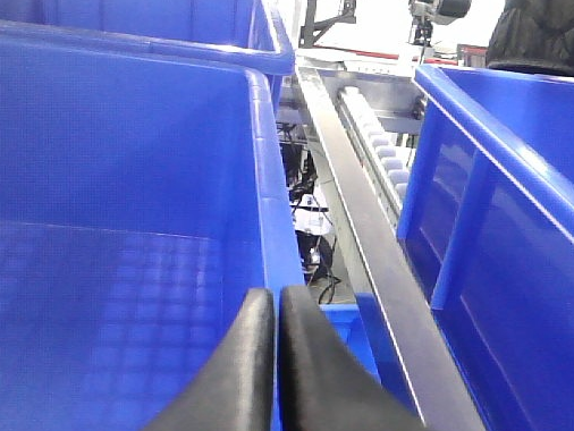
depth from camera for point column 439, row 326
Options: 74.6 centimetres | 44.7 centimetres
44.7 centimetres

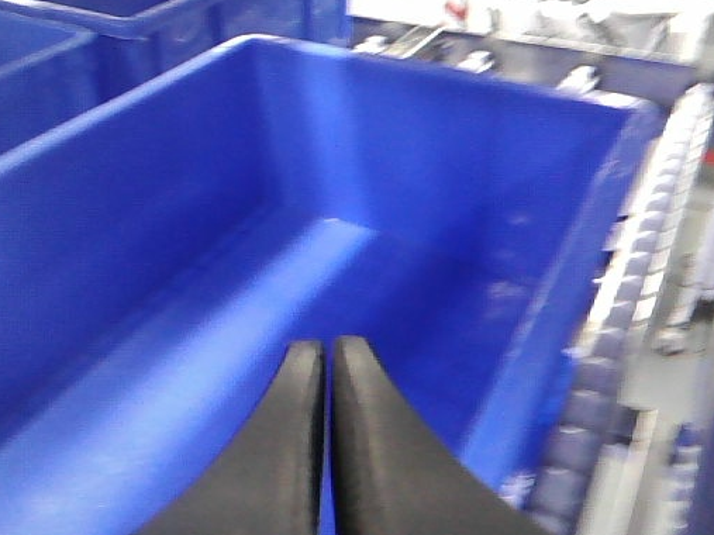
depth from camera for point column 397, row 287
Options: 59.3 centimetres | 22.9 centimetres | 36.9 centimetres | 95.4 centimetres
59.3 centimetres

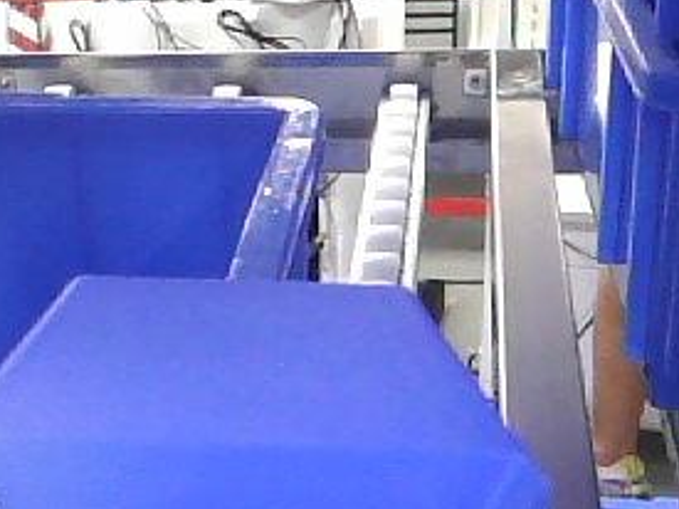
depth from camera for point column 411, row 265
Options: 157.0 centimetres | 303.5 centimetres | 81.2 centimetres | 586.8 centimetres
81.2 centimetres

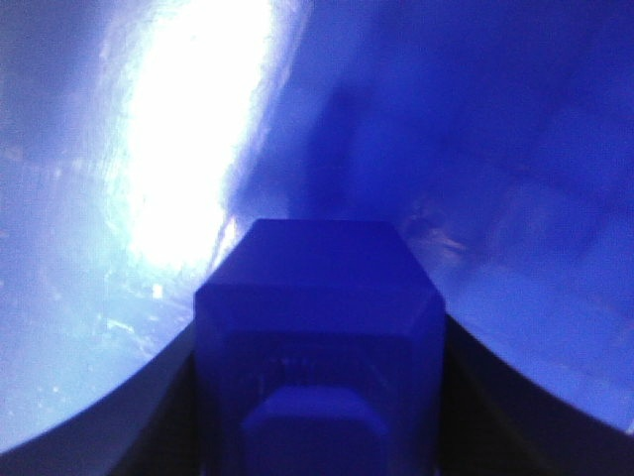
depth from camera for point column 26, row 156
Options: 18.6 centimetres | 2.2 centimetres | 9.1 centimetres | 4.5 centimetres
18.6 centimetres

